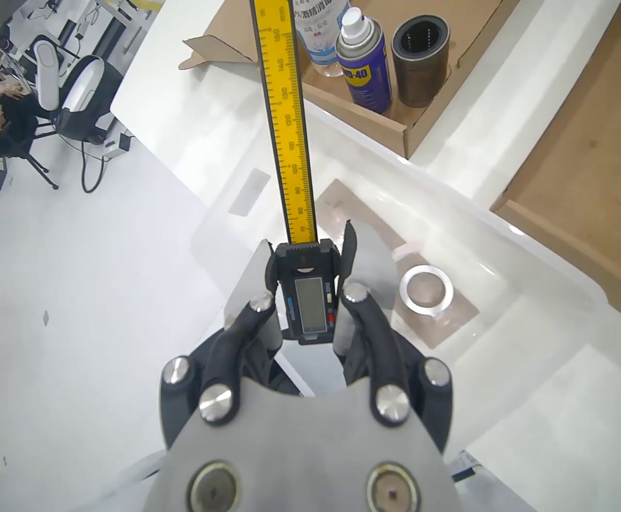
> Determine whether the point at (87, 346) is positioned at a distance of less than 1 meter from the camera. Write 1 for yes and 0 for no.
0
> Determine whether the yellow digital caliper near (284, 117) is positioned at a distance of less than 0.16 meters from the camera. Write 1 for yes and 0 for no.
1
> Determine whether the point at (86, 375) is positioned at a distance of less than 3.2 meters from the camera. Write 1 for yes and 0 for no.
1
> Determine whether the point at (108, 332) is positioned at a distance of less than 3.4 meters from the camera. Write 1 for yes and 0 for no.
1
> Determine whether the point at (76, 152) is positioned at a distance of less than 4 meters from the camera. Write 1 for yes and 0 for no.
1
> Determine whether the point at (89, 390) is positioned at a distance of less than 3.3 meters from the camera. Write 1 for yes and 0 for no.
1
